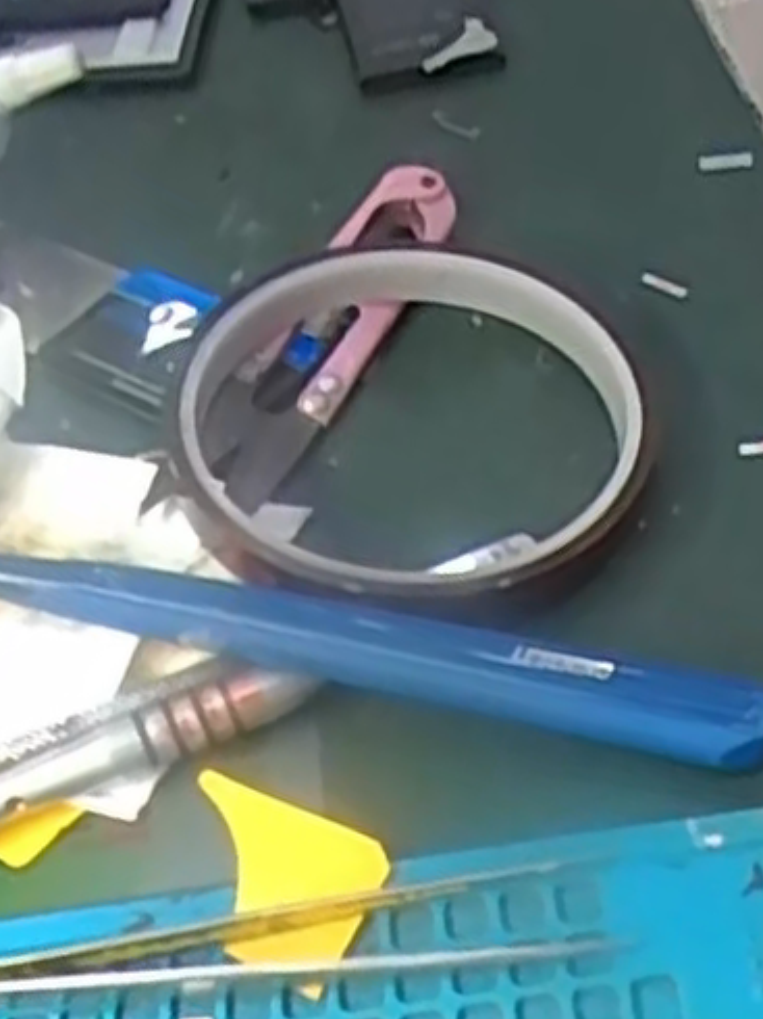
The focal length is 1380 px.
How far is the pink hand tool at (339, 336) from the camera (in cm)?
28.3
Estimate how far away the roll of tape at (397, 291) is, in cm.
24.9
